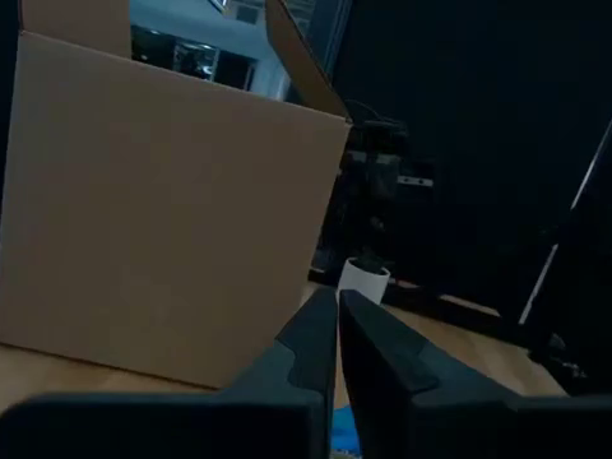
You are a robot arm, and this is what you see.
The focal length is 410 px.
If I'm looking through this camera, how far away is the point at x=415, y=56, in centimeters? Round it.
That's 79 cm.

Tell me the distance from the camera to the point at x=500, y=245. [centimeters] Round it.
Around 83 cm.

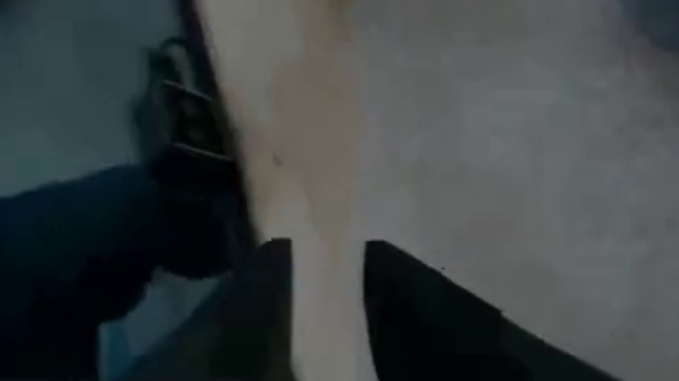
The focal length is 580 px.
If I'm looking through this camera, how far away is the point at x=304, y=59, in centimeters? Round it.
That's 32 cm.

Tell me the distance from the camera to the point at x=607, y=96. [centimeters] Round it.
Around 23 cm.

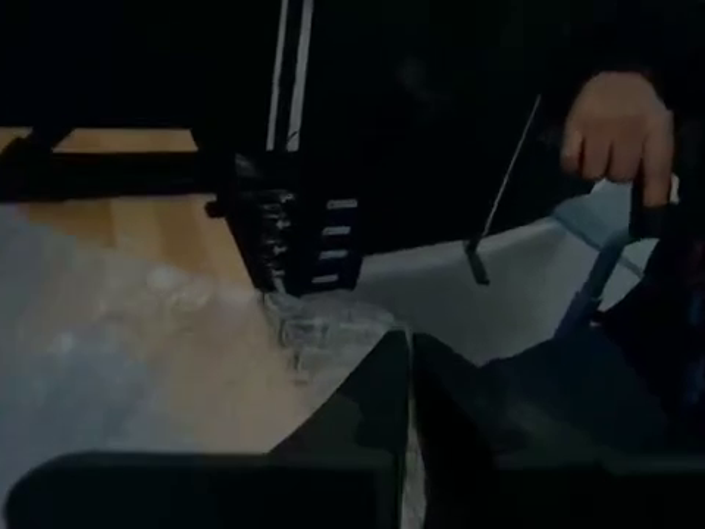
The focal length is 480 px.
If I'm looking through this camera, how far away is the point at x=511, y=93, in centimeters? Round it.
That's 154 cm.

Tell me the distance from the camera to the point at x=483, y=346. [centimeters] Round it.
Around 152 cm.

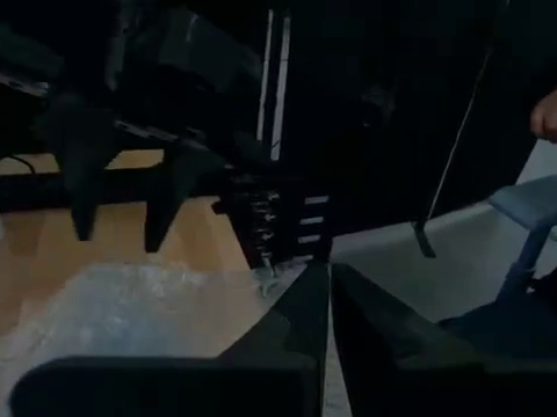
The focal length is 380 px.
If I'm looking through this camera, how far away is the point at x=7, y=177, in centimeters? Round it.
That's 56 cm.

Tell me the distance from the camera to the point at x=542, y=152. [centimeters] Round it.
Around 214 cm.

